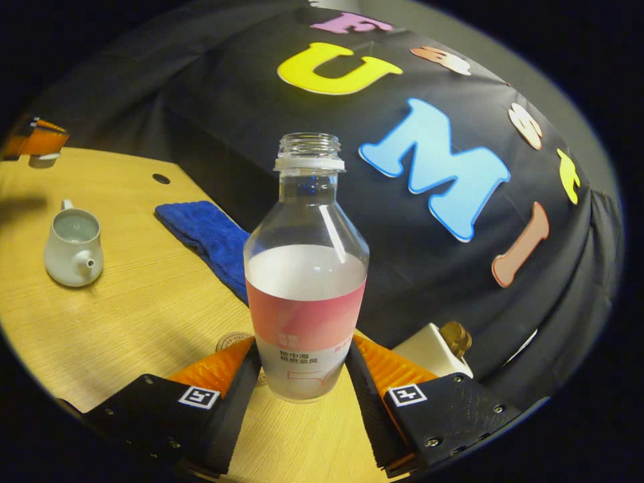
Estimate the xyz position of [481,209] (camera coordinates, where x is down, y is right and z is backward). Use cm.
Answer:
(-9.9, 43.1, -44.8)

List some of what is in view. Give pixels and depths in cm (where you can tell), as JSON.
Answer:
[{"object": "clear water bottle", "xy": [306, 288]}, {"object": "white toaster", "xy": [431, 349], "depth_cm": 35.1}, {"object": "teapot", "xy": [72, 248]}]

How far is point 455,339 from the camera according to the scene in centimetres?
33.2

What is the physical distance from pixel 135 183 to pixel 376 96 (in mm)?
689

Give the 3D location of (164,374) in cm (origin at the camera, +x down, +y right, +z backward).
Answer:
(14.6, -14.8, -12.2)

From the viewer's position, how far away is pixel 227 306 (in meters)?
0.284

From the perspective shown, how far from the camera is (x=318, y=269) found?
0.249 ft

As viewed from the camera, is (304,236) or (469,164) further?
(469,164)

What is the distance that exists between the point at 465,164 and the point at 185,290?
2.262 feet

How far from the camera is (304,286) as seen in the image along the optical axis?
7.5 centimetres

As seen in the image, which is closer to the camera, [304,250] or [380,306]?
[304,250]

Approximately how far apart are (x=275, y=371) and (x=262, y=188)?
1.711 feet

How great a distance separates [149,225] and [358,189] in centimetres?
46.5

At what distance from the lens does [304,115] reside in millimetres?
487

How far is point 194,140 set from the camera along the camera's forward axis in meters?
0.536

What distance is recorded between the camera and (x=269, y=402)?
6.94 inches

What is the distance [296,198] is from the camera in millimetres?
83

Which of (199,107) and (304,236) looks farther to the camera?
(199,107)
